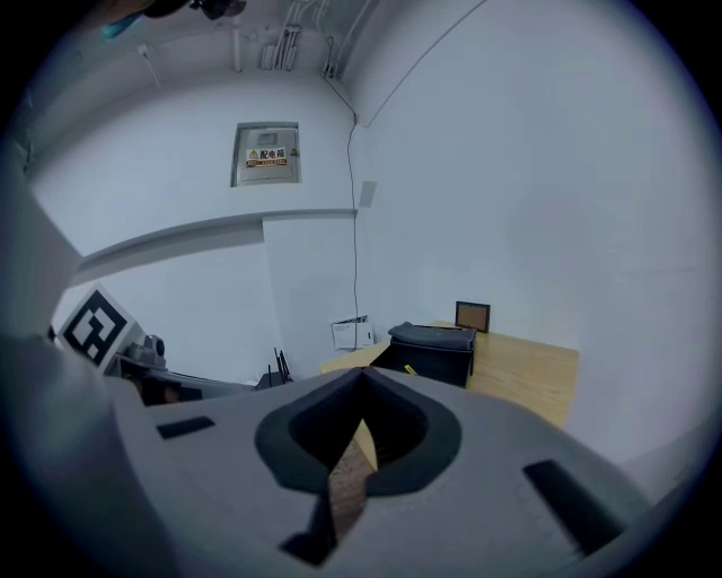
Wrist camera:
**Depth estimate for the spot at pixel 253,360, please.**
1.024 m.

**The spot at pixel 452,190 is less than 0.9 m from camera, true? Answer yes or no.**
Yes.

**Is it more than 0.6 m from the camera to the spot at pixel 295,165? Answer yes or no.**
Yes.

